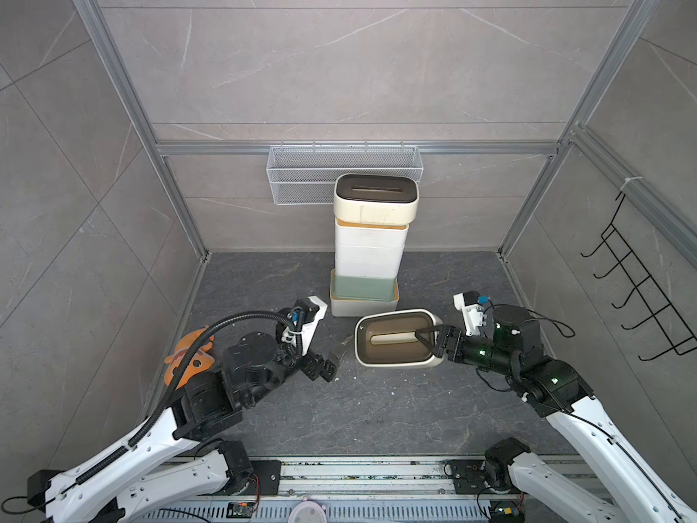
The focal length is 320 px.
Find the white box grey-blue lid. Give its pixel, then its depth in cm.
(364, 260), 86.5 cm
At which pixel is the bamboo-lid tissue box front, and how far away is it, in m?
(364, 260), 0.865 m
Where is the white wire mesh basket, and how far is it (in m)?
(292, 178), 0.904 m
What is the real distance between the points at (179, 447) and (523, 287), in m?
1.184
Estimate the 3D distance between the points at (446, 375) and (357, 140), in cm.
72.8
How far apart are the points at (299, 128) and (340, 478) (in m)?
0.925
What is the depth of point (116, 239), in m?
0.797
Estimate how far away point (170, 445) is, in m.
0.415
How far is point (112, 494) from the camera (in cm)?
42.3
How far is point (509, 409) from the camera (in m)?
0.861
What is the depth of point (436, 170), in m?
1.000
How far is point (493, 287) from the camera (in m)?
1.123
